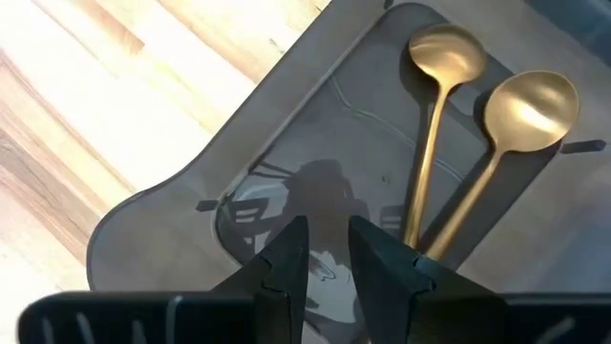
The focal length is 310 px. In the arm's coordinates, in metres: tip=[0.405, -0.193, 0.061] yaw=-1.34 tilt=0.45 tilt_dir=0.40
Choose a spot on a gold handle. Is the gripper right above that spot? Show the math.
Gold handle: pixel (442, 242)
Going straight down, the gripper lands at: (332, 217)
Error right in the image ≈ 0.057 m
Error up in the image ≈ -0.012 m
Image right, in the arm's axes = (cos(yaw), sin(yaw)) = (cos(-1.34), sin(-1.34)) = (0.229, -0.973)
Image up, in the arm's axes = (-sin(yaw), cos(yaw)) = (0.973, 0.229)
Move = error right × image right + error up × image up = 0.057 × (0.229, -0.973) + (-0.012) × (0.973, 0.229) = (0.001, -0.058) m
Goal = tip + move = (0.405, -0.193) + (0.001, -0.058) = (0.406, -0.251) m
Distance to move = √(0.001² + (-0.058)²) = 0.058 m
Lined up (within 0.02 m)? 0.058 ≥ 0.02, so no
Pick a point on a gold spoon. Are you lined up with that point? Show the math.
Gold spoon: pixel (531, 111)
Going straight down, the gripper lands at: (332, 217)
Error right in the image ≈ 0.097 m
Error up in the image ≈ 0.052 m
Image right, in the arm's axes = (cos(yaw), sin(yaw)) = (cos(-1.34), sin(-1.34)) = (0.229, -0.973)
Image up, in the arm's axes = (-sin(yaw), cos(yaw)) = (0.973, 0.229)
Move = error right × image right + error up × image up = 0.097 × (0.229, -0.973) + 0.052 × (0.973, 0.229) = (0.073, -0.082) m
Goal = tip + move = (0.405, -0.193) + (0.073, -0.082) = (0.478, -0.275) m
Distance to move = √(0.073² + (-0.082)²) = 0.110 m
Lined up (within 0.02 m)? 0.110 ≥ 0.02, so no
